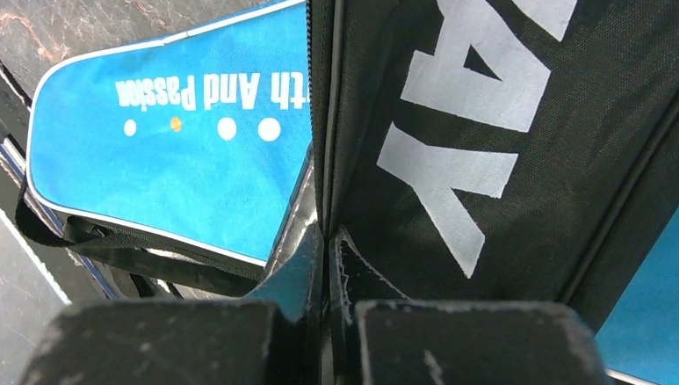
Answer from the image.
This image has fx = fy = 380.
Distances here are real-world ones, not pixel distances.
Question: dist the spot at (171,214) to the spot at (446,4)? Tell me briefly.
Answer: Around 18.2 cm.

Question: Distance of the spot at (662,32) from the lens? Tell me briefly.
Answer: Somewhere near 13.9 cm.

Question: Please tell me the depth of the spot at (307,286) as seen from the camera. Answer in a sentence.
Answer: It's roughly 8.5 cm from the lens.

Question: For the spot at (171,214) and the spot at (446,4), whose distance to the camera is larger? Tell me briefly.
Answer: the spot at (171,214)

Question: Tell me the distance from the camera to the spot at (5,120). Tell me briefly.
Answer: Close to 32.0 cm.

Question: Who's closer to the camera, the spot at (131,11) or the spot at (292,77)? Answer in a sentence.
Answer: The spot at (292,77) is closest.

